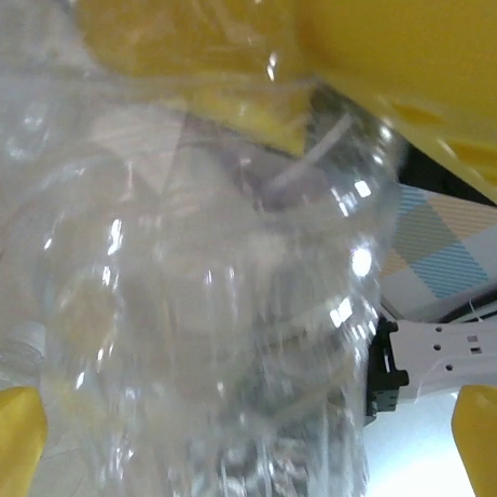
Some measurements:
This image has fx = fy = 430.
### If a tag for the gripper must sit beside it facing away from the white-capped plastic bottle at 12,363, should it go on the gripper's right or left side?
Right

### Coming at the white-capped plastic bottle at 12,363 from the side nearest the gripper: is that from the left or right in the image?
Right

